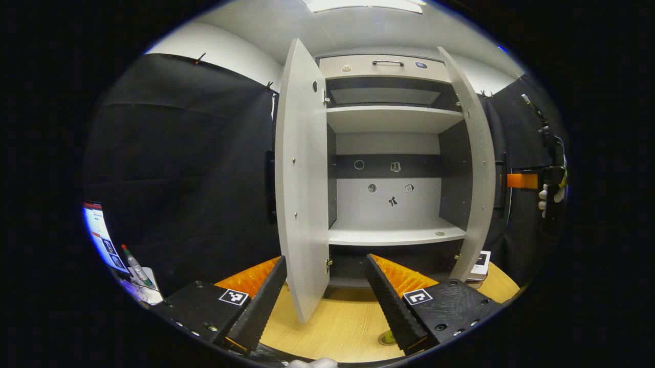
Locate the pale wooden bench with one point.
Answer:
[337, 327]

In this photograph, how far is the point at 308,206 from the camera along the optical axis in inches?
12.17

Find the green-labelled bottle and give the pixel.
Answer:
(387, 337)

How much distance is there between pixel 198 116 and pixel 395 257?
1197 millimetres

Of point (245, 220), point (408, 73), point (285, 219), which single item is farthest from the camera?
point (245, 220)

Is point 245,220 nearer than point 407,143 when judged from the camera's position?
No

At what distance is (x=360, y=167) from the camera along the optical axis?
68.4 centimetres

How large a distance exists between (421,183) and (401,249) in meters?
0.35

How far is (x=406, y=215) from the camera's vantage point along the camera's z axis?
25.81 inches

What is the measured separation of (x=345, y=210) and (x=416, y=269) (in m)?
0.42

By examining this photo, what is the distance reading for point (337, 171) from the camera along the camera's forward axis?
705mm

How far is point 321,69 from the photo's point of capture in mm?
435

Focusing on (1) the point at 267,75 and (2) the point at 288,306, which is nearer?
(2) the point at 288,306

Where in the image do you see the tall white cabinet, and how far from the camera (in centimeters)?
(391, 153), 65.0 centimeters

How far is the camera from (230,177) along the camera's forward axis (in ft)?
2.55

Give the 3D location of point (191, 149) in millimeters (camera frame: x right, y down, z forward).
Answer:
(-641, -199, 562)

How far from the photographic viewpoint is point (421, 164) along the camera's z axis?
2.052ft

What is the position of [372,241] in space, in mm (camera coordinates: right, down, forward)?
(129, 177, 425)

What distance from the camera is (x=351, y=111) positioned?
447 mm

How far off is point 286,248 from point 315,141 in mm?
260
